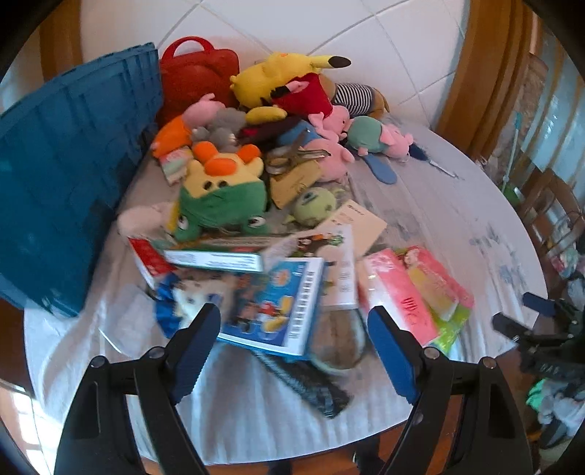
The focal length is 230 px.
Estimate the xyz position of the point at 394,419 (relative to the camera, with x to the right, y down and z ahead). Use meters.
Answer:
(0.123, 0.207, 0.189)

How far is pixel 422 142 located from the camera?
631 millimetres

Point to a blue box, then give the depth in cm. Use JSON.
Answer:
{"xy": [274, 303], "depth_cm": 20.4}

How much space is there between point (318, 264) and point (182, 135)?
402mm

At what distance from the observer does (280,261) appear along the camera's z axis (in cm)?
23.3

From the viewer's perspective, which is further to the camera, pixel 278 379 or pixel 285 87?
pixel 285 87

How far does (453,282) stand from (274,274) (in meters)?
0.267

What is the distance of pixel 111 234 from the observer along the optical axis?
298mm

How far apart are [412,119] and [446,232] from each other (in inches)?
29.89

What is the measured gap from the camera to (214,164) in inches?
10.42

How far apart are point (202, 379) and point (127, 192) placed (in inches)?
15.22

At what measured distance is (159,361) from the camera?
0.064m

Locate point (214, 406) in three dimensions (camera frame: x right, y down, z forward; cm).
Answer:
(-8.6, 17.6, 19.2)

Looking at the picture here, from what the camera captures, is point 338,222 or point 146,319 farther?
point 338,222

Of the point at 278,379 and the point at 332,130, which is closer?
the point at 278,379

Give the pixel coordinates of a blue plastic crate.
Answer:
(69, 175)

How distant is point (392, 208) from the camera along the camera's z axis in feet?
1.306

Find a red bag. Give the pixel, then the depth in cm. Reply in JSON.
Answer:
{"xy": [197, 73], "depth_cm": 42.6}

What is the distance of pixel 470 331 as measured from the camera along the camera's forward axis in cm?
25.3

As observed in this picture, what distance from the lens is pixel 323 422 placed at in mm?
191
